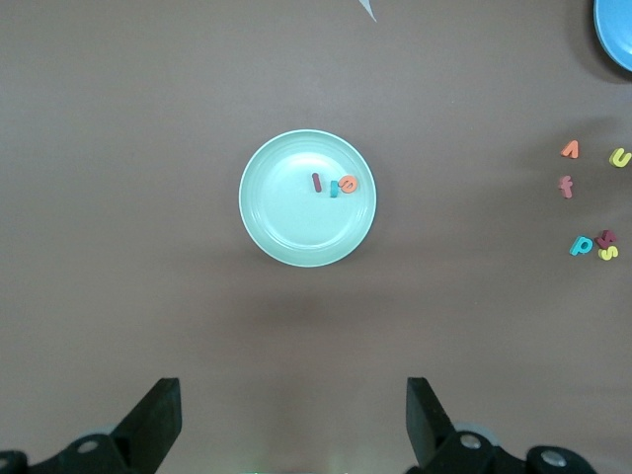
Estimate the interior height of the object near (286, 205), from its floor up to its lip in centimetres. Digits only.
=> 1.7
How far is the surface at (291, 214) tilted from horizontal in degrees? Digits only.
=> 1
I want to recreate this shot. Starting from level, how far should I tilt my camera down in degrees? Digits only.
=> 79
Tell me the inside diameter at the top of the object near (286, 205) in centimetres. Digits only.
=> 18.6
